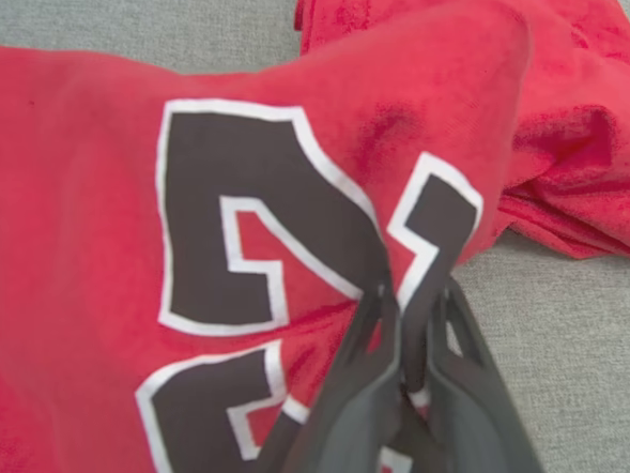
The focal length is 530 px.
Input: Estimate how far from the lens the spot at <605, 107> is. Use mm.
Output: Estimated at 155 mm.
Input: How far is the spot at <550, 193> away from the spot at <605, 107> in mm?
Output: Around 36 mm, point to point.
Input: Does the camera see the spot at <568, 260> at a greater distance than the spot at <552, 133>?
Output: yes
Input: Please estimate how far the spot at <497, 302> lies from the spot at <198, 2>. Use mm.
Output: roughly 186 mm
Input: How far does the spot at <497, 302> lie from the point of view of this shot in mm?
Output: It's about 188 mm away.
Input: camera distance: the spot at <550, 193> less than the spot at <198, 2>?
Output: yes
